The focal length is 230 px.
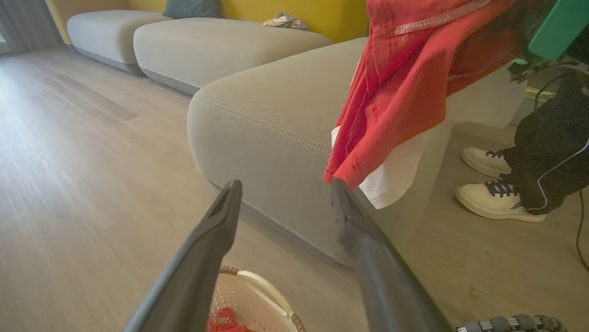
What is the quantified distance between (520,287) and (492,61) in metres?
0.697

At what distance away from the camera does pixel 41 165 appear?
81.3cm

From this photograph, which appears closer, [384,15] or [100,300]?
[384,15]

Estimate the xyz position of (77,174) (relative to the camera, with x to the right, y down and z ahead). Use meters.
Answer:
(-0.779, 0.031, 0.783)

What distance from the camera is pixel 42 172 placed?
78.3 cm

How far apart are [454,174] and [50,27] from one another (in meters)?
3.883

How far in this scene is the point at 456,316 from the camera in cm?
49.8

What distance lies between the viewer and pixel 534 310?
0.509 metres

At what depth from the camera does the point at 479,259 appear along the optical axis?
615 mm

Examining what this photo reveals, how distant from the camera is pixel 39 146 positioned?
2.969ft

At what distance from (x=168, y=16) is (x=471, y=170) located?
6.951 ft

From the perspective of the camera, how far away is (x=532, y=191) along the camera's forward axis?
0.646 meters

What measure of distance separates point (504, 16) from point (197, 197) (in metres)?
0.765

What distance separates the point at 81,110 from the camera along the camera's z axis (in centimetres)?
115.3

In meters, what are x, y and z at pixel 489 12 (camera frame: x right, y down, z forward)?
(0.128, -0.101, 0.140)

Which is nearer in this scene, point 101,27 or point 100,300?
point 100,300

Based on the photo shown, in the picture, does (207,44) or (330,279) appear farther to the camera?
(207,44)

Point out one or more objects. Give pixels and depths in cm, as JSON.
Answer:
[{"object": "seat", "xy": [267, 115], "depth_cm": 44.1}]
